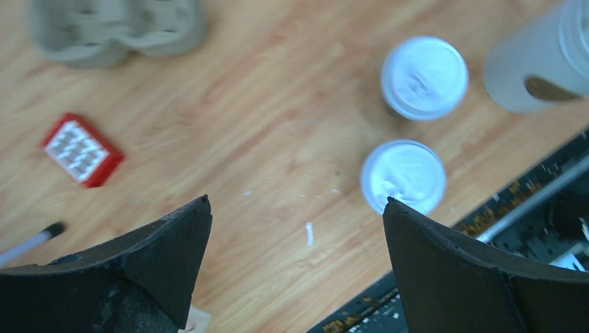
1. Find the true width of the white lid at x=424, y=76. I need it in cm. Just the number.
8.9
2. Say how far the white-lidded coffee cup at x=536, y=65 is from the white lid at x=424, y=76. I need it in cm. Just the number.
12.0
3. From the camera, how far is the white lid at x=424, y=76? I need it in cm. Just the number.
31.8
